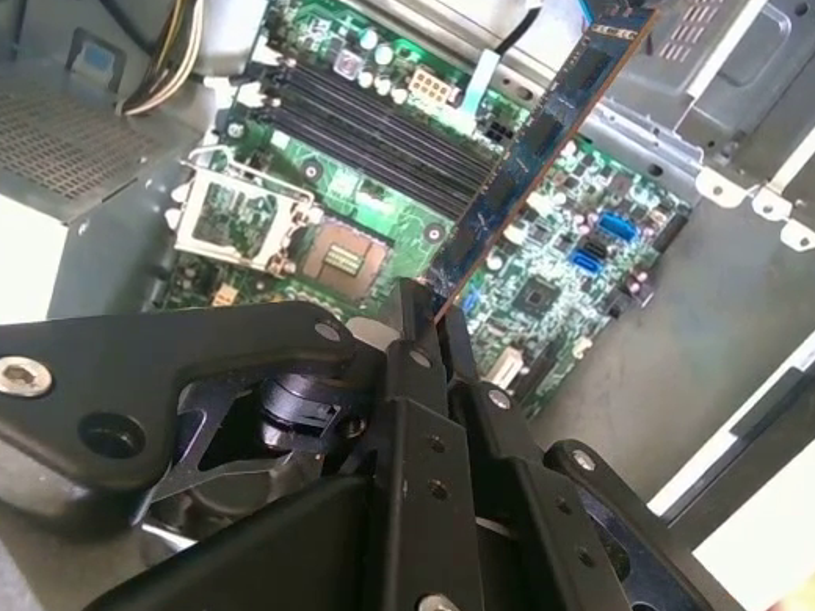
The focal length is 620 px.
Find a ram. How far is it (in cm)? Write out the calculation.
Position in the image: (547, 133)
Opposite edges: (433, 287), (631, 11)
Apparent span = sqrt((631 - 433)**2 + (287 - 11)**2) = 340 px
Real span ~ 7.6 cm
Depth = focal length * real span / apparent span = 620 * 7.6 / 340 = 13.9 cm
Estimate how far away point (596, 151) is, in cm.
32.6
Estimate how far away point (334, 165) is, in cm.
33.2
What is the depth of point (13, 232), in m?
0.20
